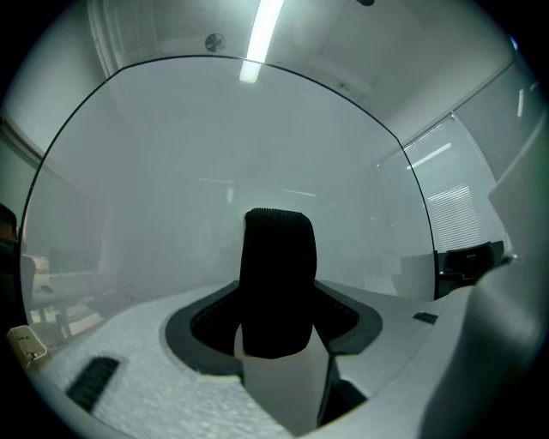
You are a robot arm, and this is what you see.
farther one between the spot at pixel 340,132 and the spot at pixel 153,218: spot at pixel 340,132
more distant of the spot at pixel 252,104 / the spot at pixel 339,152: spot at pixel 339,152
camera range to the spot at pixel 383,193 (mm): 216
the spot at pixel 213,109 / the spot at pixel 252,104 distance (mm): 63
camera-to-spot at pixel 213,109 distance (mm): 139
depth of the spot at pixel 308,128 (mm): 186
